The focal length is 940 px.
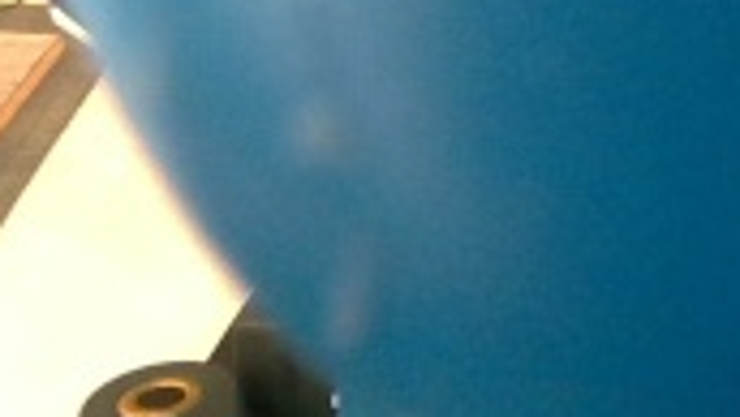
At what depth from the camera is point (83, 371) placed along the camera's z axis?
4.319 feet

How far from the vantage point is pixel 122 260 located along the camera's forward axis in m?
1.467

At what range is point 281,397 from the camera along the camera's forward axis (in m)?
0.090

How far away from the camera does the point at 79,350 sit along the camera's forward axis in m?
1.347

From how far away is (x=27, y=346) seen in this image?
1363mm

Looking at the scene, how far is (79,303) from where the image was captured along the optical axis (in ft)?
4.622

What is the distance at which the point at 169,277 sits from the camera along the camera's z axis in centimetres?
142.5

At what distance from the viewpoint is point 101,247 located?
149.2 cm
